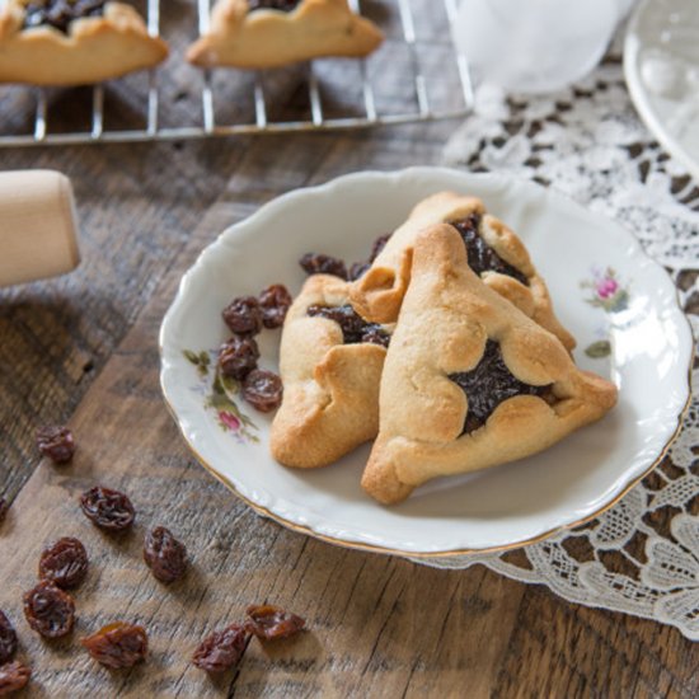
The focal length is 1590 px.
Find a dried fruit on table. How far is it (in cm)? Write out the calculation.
Location: (117, 644)
Opposite edges: (84, 647), (146, 643)
Apparent size = sqrt((146 - 84)^2 + (647 - 643)^2) = 62 px
Physical size ≈ 1.7 cm
Distance from the camera = focal length * physical size / apparent size = 1590 * 1.7 / 62 = 43.6 cm
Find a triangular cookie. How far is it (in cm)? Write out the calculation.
Location: (479, 362)
Opposite edges: (459, 235), (461, 472)
Apparent size = sqrt((461 - 459)^2 + (472 - 235)^2) = 237 px
Physical size ≈ 6.7 cm
Distance from the camera = focal length * physical size / apparent size = 1590 * 6.7 / 237 = 44.9 cm
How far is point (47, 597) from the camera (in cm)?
44.0
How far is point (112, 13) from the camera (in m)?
0.61
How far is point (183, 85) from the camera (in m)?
0.63
